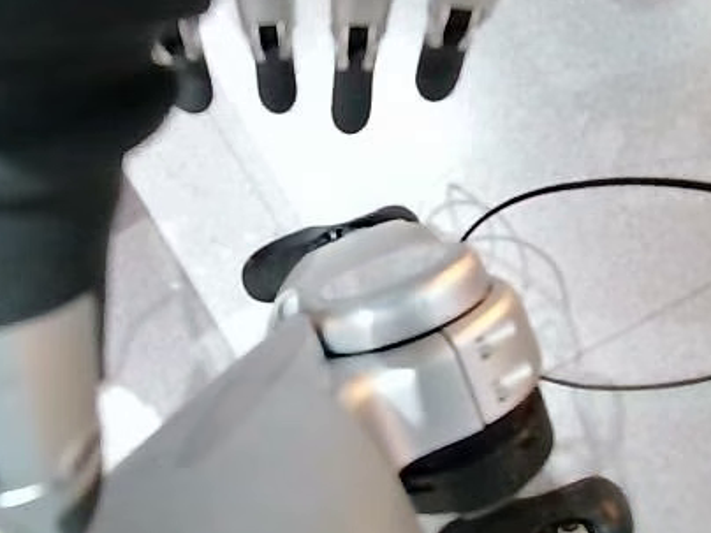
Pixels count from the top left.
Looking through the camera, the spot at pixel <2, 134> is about 48 mm away.
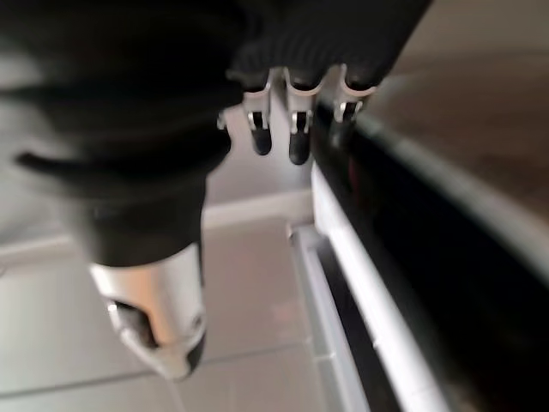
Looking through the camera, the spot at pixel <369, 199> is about 128 mm away.
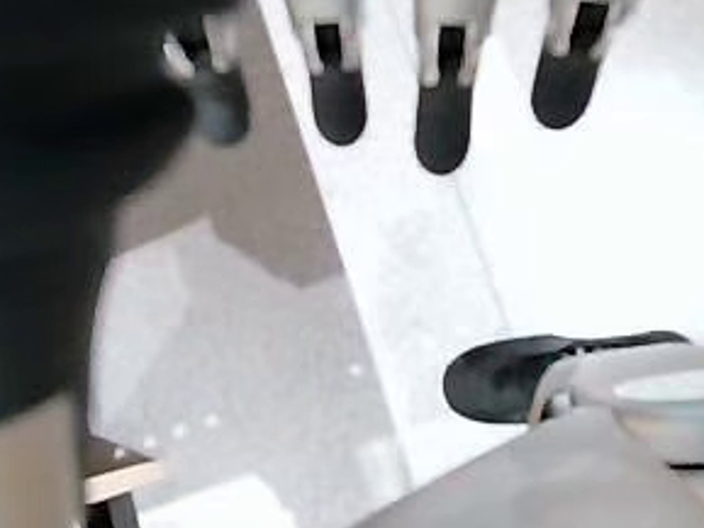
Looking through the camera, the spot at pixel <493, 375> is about 606 mm away.
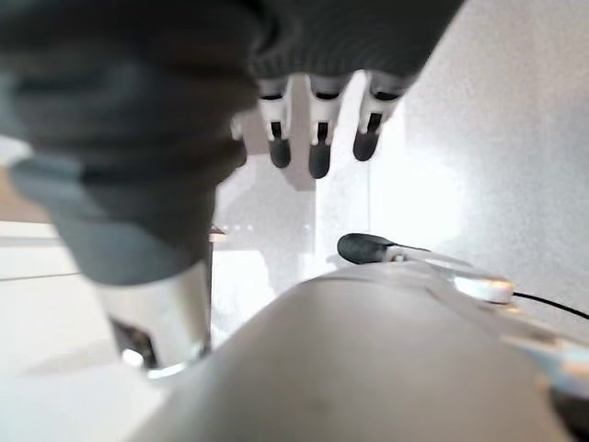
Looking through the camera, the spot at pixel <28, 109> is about 44 mm away.
